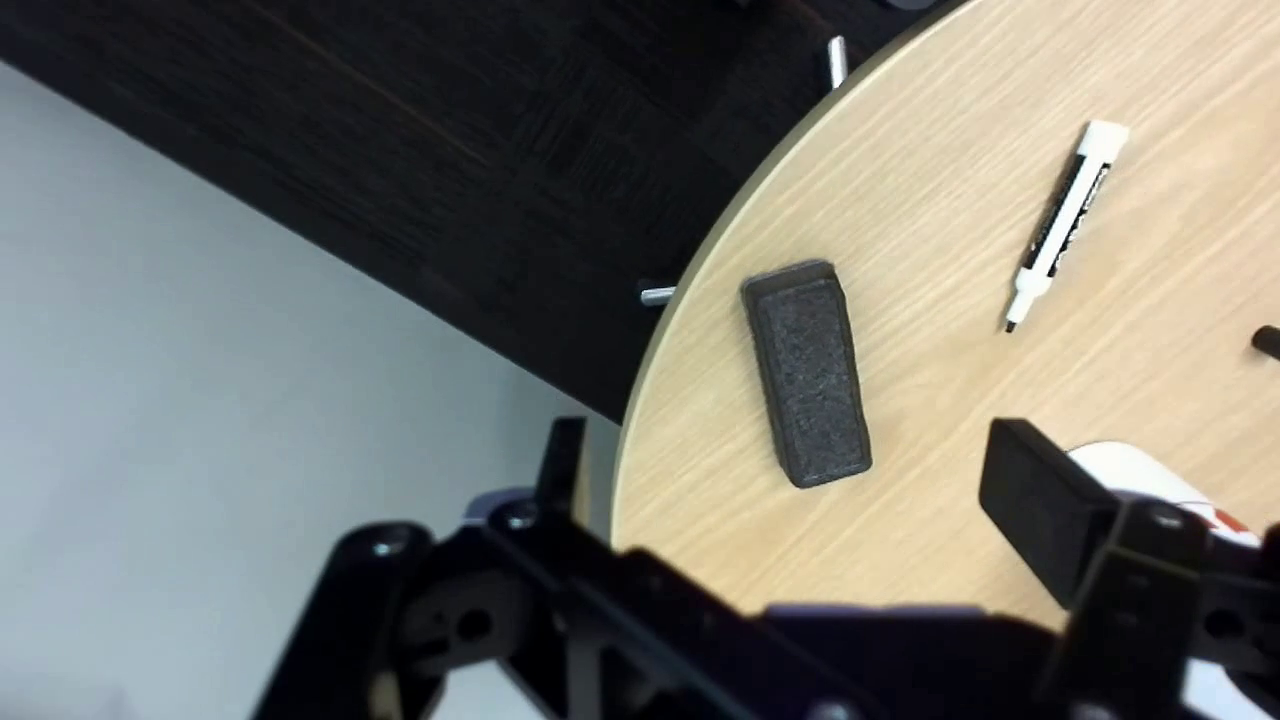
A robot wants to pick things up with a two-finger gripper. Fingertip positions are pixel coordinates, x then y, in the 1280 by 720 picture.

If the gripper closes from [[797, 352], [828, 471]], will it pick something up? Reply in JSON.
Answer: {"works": false, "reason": "finger_hits_object"}

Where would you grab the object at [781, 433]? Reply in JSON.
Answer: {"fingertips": [[744, 387], [863, 354]]}

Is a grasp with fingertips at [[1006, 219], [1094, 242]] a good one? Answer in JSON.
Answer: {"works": true}

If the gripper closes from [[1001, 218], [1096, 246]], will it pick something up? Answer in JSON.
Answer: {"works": true}

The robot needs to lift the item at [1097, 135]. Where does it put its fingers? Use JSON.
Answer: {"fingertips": [[1021, 221], [1078, 240]]}

